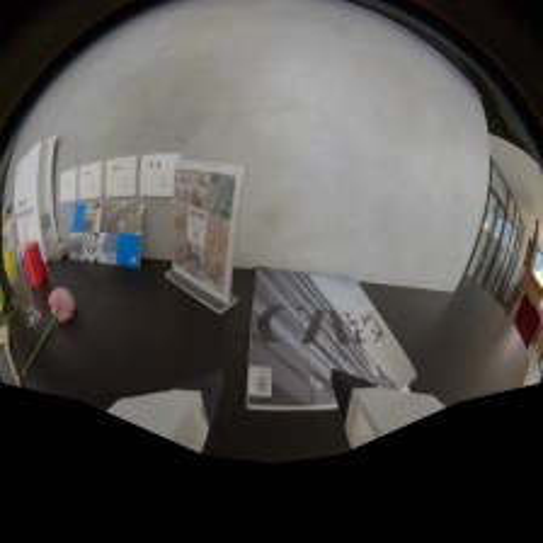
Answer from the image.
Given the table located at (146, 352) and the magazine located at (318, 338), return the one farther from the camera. Of the table located at (146, 352) and the magazine located at (318, 338), the camera is farther from the magazine.
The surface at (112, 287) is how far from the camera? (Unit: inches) The z-distance from the camera to the surface at (112, 287) is 12.3in.
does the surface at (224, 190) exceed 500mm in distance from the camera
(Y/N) N
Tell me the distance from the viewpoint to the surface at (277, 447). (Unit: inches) From where the picture was taken, the surface at (277, 447) is about 6.2in away.
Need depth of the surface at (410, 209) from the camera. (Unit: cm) Relative to the camera, the surface at (410, 209) sits at a depth of 40.9cm.
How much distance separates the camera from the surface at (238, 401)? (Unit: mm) Relative to the camera, the surface at (238, 401) sits at a depth of 201mm.
